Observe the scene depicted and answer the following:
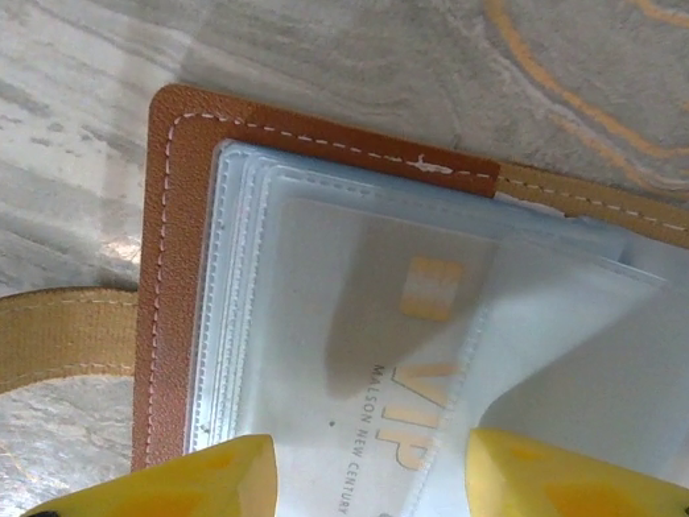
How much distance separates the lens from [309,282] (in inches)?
3.48

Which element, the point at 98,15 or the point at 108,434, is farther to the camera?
the point at 108,434

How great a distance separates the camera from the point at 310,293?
0.293 feet

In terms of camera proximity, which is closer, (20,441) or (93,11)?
(93,11)

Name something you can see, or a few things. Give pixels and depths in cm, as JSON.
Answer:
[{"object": "pale grey-silver credit card", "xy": [391, 381], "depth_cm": 9.4}, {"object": "thin tan strap", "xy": [34, 342], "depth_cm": 10.4}]

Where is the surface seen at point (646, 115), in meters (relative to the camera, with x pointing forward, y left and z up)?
(0.082, -0.049, 0.023)

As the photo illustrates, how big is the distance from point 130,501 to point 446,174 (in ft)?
0.222

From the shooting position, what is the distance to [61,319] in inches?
4.07

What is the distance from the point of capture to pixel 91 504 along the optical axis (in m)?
0.068

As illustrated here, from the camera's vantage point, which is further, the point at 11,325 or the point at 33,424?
the point at 33,424

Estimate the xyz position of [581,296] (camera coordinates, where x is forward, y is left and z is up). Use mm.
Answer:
(85, -40, -6)

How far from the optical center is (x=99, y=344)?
10.7 cm

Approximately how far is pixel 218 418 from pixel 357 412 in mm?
29

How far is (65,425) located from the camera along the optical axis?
0.121 meters

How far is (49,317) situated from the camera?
0.337 feet

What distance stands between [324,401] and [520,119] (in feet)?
0.201

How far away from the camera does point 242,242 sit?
0.292 feet
